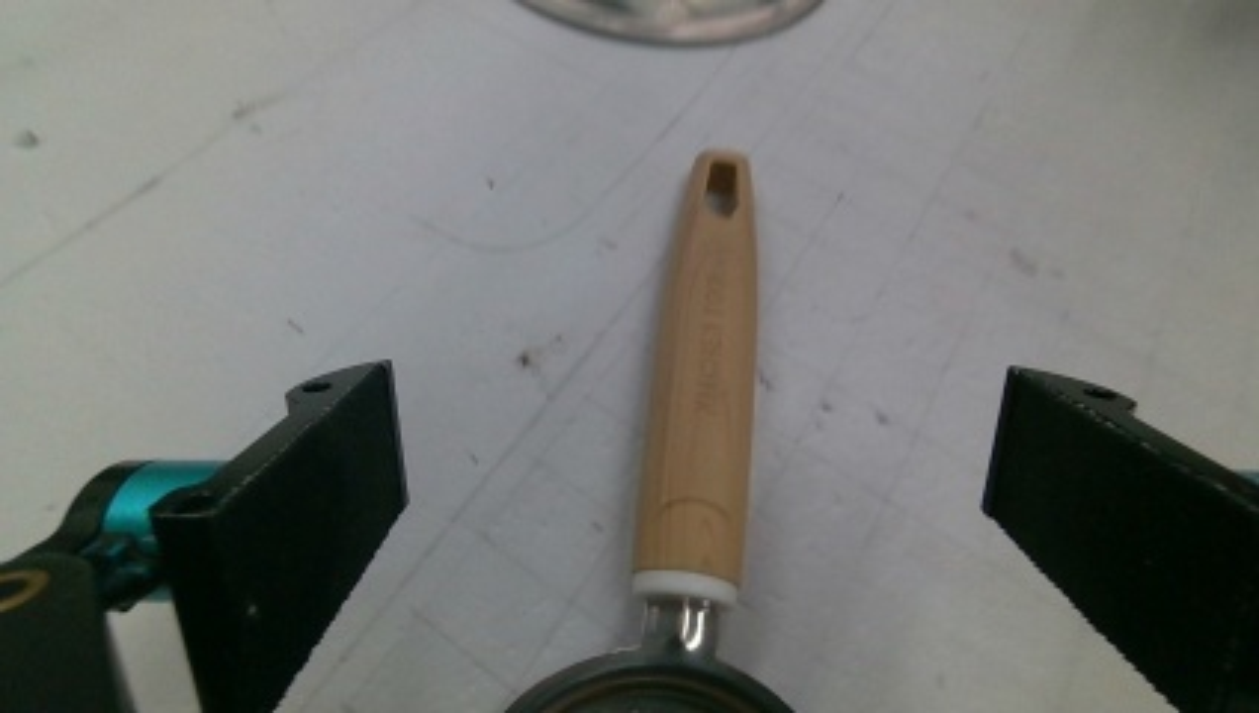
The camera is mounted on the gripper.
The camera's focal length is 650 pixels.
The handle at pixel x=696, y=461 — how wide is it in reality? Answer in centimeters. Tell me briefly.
The span of the handle at pixel x=696, y=461 from edge to edge is 2.2 cm.
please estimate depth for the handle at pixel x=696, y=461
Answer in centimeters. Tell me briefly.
From the viewpoint of this photo, the handle at pixel x=696, y=461 is 12.8 cm away.
